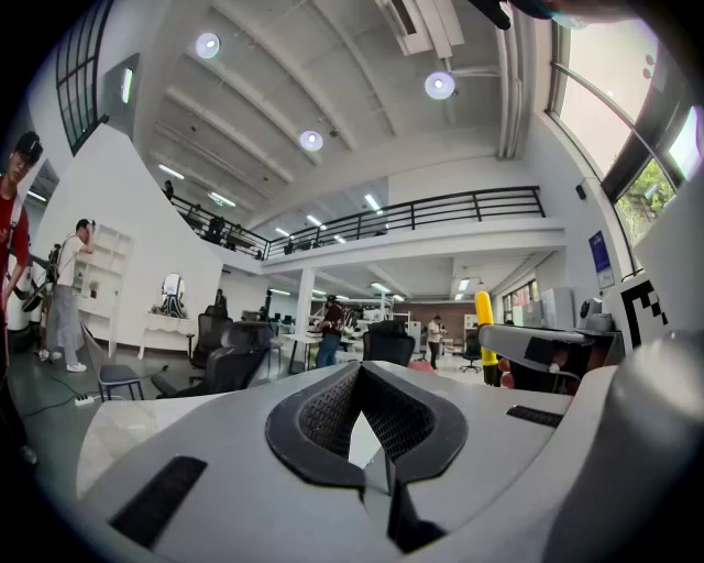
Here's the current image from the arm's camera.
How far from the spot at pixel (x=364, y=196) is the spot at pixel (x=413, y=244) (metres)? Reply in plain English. About 2.96 metres apart.
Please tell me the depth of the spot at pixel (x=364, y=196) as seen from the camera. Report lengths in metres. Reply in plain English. Estimated at 4.93 metres.
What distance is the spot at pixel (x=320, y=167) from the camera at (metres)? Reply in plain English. About 4.77 metres.
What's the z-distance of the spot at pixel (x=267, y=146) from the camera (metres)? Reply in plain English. 3.87 metres, roughly.
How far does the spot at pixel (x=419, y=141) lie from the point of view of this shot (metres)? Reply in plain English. The camera is 3.48 metres from the spot at pixel (x=419, y=141).
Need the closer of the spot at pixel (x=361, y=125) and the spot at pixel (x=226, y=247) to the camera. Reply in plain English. The spot at pixel (x=361, y=125) sits closer.
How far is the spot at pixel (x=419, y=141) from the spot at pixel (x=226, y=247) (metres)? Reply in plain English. I'd say 6.14 metres.
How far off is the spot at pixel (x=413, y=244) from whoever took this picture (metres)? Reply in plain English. It's 2.89 metres away.
